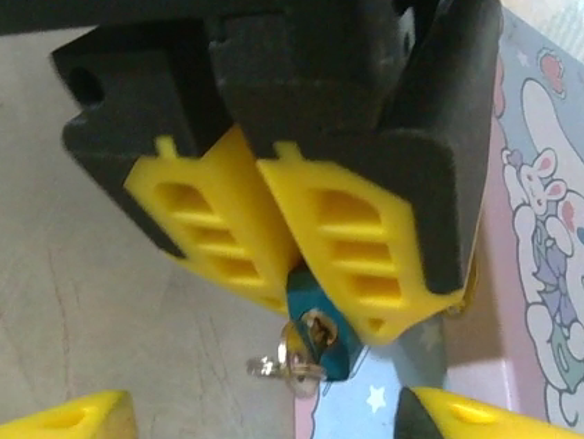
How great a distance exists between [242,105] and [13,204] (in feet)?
0.316

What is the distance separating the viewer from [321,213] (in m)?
0.079

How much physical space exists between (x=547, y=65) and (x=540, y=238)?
6.9cm

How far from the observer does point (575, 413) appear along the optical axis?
0.123m

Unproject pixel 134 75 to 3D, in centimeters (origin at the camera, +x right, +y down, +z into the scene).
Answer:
(-2.1, -1.9, 7.1)

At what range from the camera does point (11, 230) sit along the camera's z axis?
13.1 centimetres

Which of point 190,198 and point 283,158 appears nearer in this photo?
point 283,158

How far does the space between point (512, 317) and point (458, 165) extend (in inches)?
2.73

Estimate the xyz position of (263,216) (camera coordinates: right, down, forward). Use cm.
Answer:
(-0.5, -0.1, 9.5)

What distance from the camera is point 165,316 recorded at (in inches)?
5.91

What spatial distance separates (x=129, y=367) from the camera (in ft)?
0.456

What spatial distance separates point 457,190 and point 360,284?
0.034 metres

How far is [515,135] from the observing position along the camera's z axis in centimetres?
14.9

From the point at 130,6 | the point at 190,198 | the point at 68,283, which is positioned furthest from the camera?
the point at 68,283

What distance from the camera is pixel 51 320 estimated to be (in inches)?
5.14

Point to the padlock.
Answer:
[316, 323]

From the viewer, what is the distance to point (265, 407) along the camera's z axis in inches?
6.33

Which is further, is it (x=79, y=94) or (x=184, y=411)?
(x=184, y=411)
